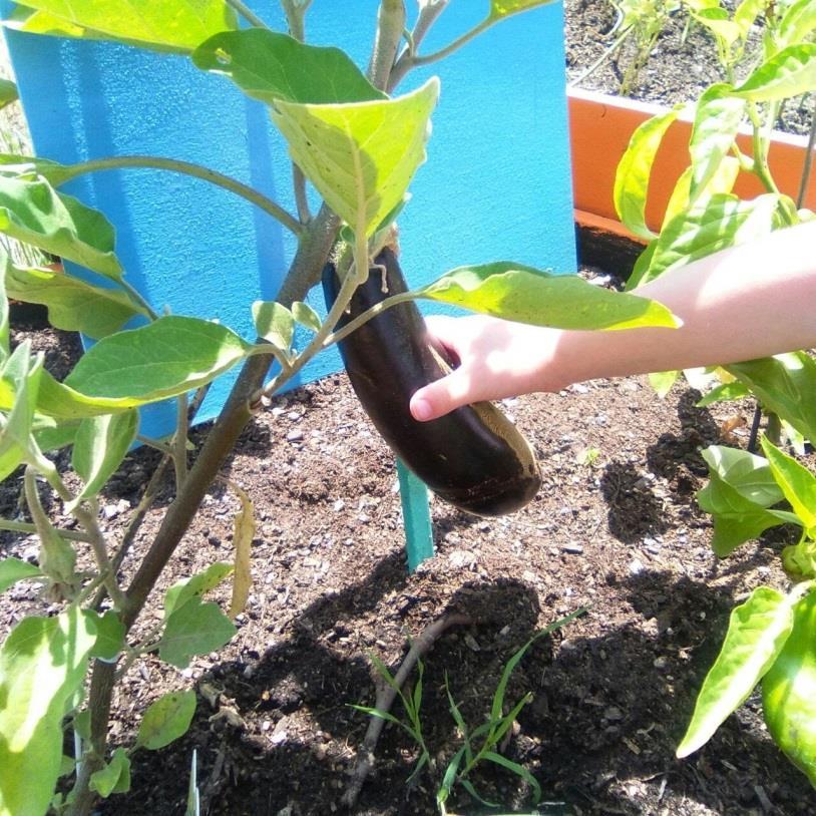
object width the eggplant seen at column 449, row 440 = 6 centimetres
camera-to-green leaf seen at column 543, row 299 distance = 60 centimetres
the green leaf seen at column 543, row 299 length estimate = 12 centimetres
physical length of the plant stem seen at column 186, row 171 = 14 centimetres
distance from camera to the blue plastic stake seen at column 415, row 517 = 99 centimetres
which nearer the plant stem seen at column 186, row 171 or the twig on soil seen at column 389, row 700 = the plant stem
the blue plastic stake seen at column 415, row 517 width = 2 centimetres
